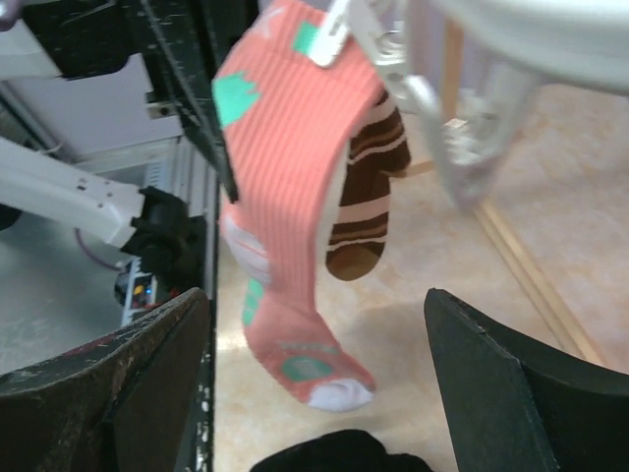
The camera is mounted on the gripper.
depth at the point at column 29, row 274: 0.686 meters
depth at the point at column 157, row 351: 0.104 meters
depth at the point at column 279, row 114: 0.212 meters
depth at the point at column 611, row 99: 0.701 meters
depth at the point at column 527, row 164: 0.651 meters
